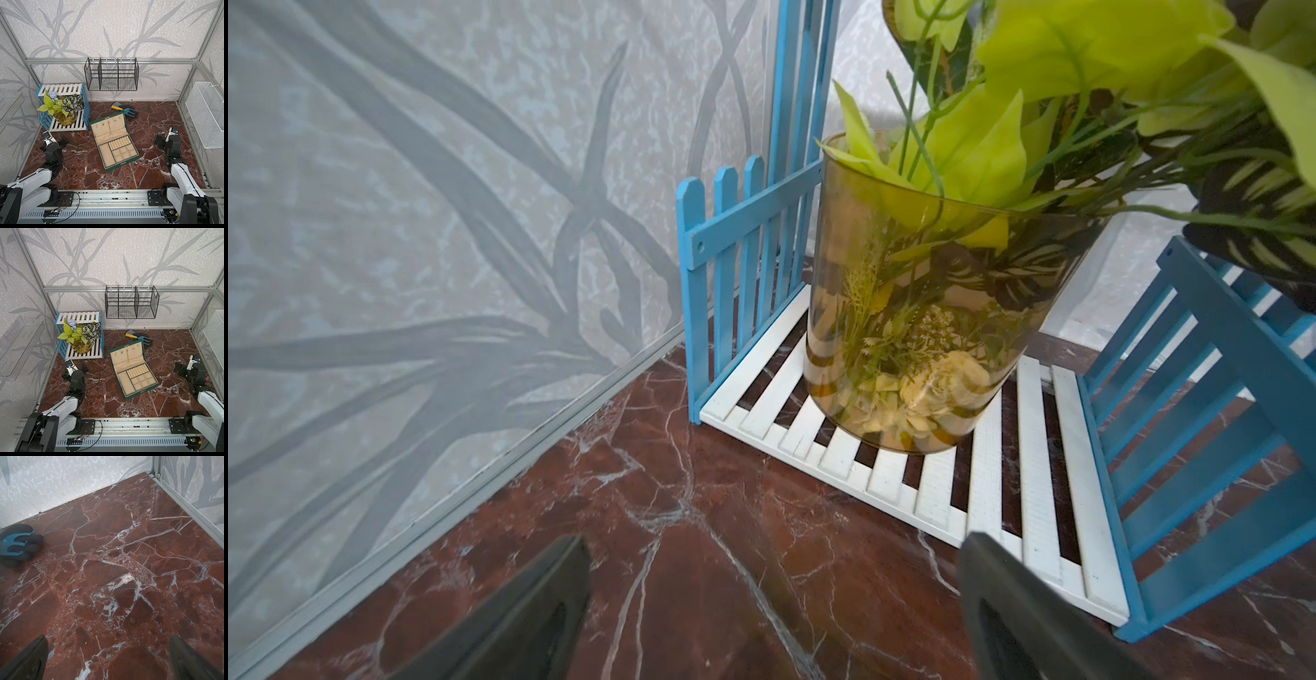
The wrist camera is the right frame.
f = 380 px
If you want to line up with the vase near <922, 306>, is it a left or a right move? right
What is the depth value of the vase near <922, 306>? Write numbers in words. twenty-one centimetres
